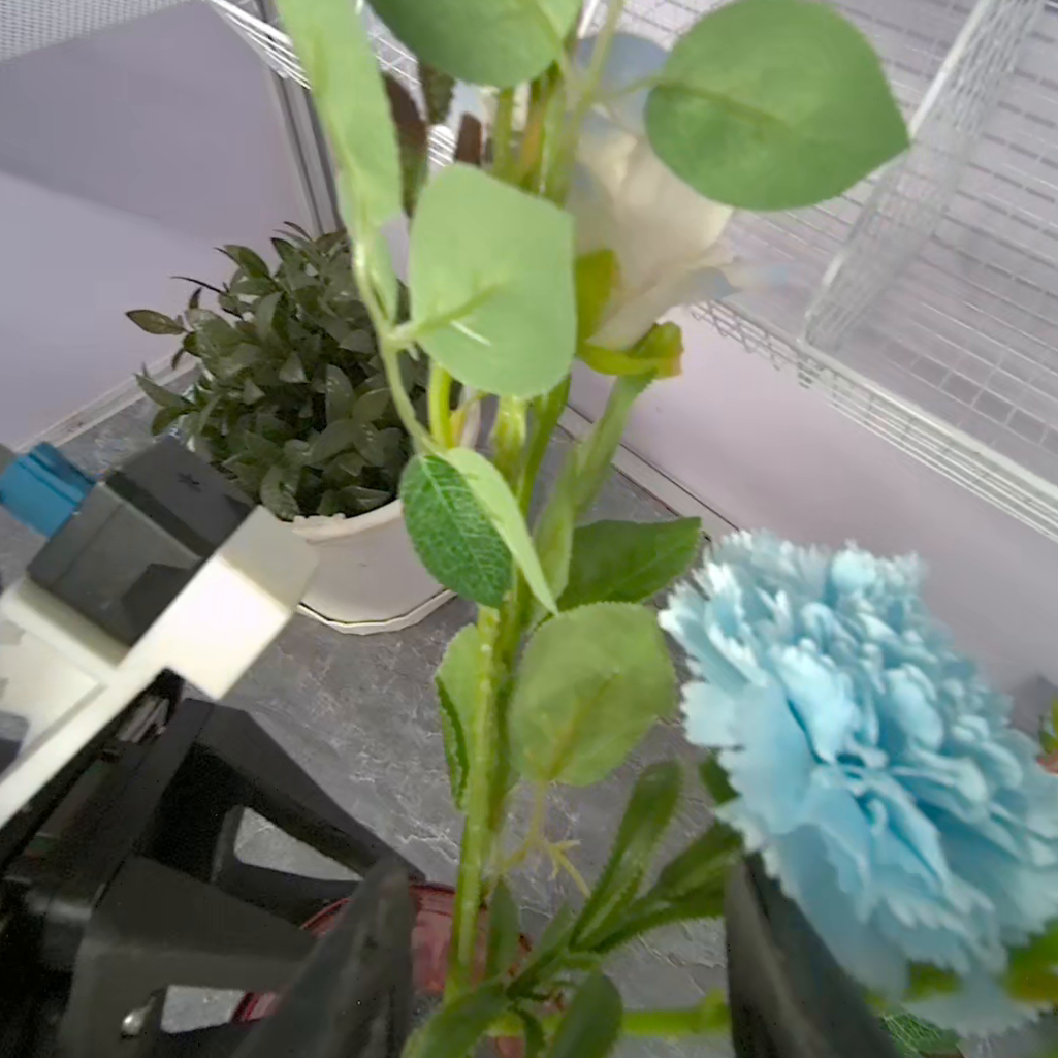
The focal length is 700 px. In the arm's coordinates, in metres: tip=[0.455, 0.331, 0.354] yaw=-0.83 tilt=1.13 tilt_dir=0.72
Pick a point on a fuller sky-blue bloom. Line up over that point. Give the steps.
Fuller sky-blue bloom: at (876, 765)
Going straight down, the gripper lands at: (548, 985)
Error right in the picture ≈ 0.036 m
Error up in the picture ≈ 0.012 m
Picture right, in the arm's axes = (cos(yaw), sin(yaw)) = (cos(-0.83), sin(-0.83)) = (0.675, -0.738)
Picture up, in the arm's axes = (-sin(yaw), cos(yaw)) = (0.738, 0.675)
Move = error right × picture right + error up × picture up = 0.036 × (0.675, -0.738) + 0.012 × (0.738, 0.675) = (0.033, -0.018) m
Target = tip + move = (0.455, 0.331) + (0.033, -0.018) = (0.488, 0.313) m
Length of the move = √(0.033² + (-0.018)²) = 0.038 m
Lined up before moving (within 0.02 m)? 0.038 ≥ 0.02, so no
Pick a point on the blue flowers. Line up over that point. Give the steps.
Blue flowers: at (477, 765)
Going straight down, the gripper lands at: (548, 985)
Error right in the picture ≈ -0.018 m
Error up in the picture ≈ 0.038 m
Picture right, in the arm's axes = (cos(yaw), sin(yaw)) = (cos(-0.83), sin(-0.83)) = (0.675, -0.738)
Picture up, in the arm's axes = (-sin(yaw), cos(yaw)) = (0.738, 0.675)
Move = error right × picture right + error up × picture up = -0.018 × (0.675, -0.738) + 0.038 × (0.738, 0.675) = (0.016, 0.039) m
Target = tip + move = (0.455, 0.331) + (0.016, 0.039) = (0.471, 0.370) m
Length of the move = √(0.016² + 0.039²) = 0.042 m
Lined up before moving (within 0.02 m)? 0.042 ≥ 0.02, so no
